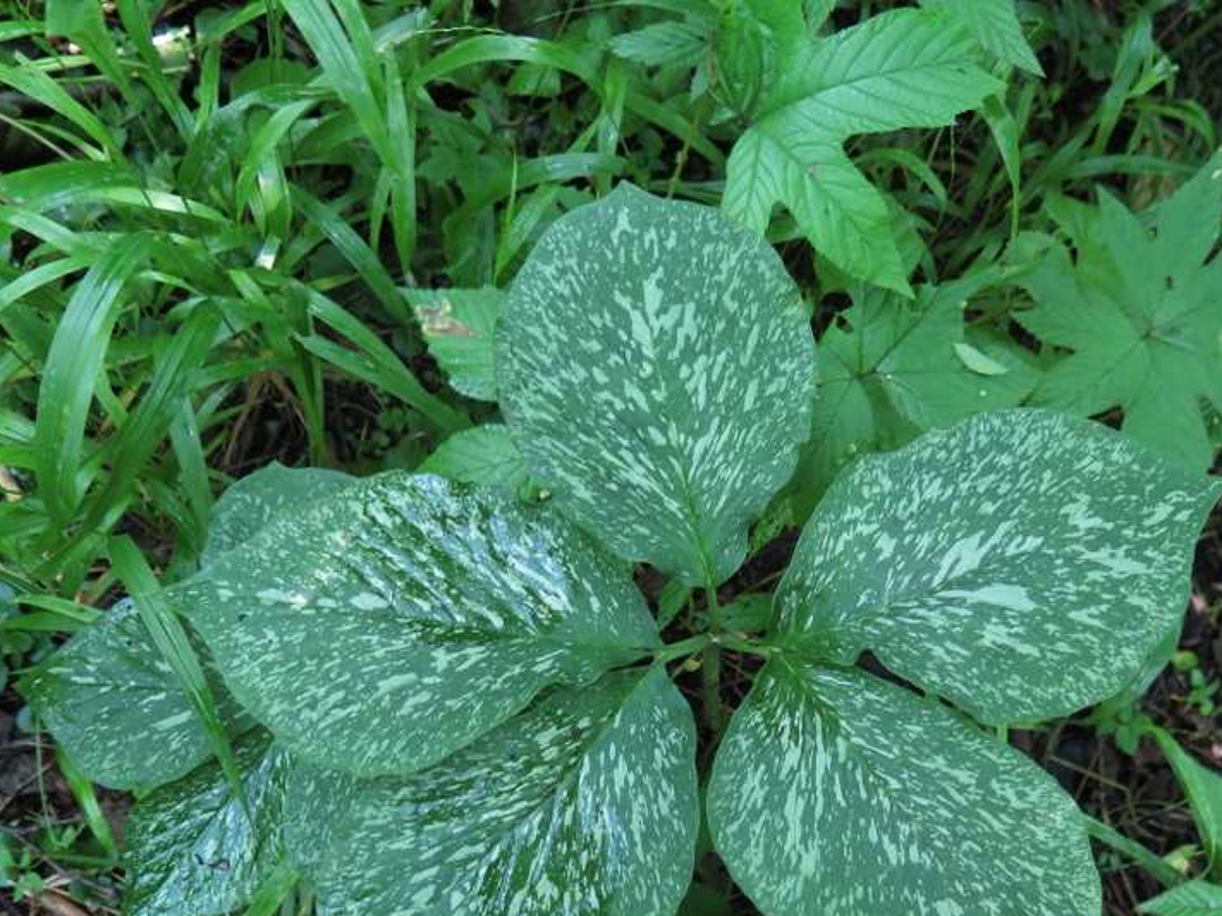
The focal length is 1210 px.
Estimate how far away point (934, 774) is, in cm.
34.4
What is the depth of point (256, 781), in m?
0.417
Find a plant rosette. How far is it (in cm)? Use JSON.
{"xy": [564, 702], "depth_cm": 36.2}
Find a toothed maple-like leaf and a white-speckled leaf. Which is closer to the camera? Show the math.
Toothed maple-like leaf: pixel (1181, 335), depth ≈ 49.0 cm
White-speckled leaf: pixel (409, 619), depth ≈ 34.2 cm
Depths: 34.2 < 49.0
Closer to the camera: white-speckled leaf
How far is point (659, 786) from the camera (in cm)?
35.3
